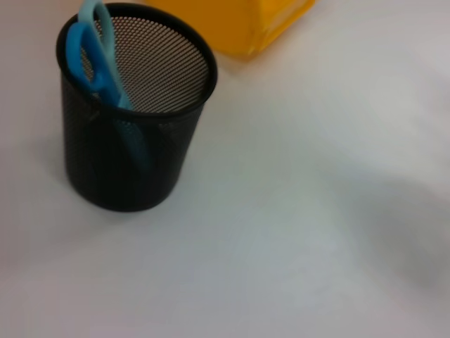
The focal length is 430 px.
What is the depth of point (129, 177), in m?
0.258
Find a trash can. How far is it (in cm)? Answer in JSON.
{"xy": [239, 21], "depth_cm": 35.6}
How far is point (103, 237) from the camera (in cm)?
27.4
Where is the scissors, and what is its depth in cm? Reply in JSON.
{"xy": [94, 63], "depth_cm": 22.7}
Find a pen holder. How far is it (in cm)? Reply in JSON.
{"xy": [119, 162], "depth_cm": 24.6}
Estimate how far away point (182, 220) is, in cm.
29.5
